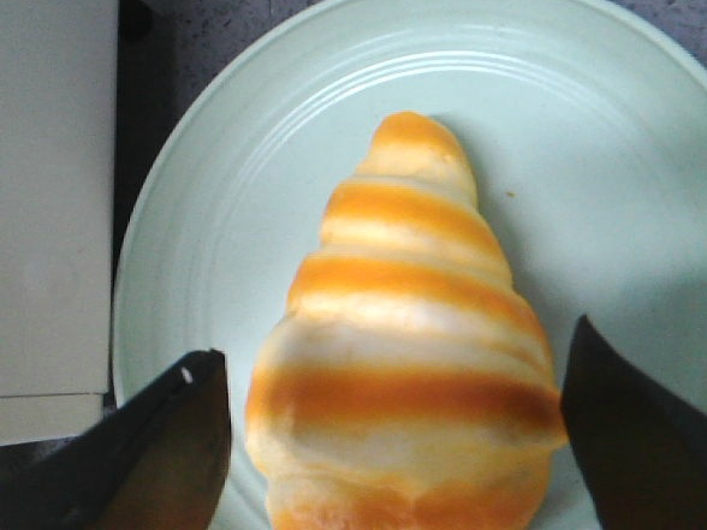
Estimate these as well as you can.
<question>Which way is the plate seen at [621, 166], left or right of the gripper jaws?</question>
<answer>Right.</answer>
<question>Compute the distance along the gripper's forward axis from the finger tips to the plate. Report lengths in cm.</question>
<answer>7.1 centimeters.</answer>
<question>Tell me whether the plate is above or below the gripper axis in the wrist view, and how far. Report lengths in cm.</question>
<answer>Up by 2.7 centimeters.</answer>
<question>What distance lies between the bread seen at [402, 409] and the tips of the gripper? Report lengths in cm.</question>
<answer>1.1 centimeters.</answer>
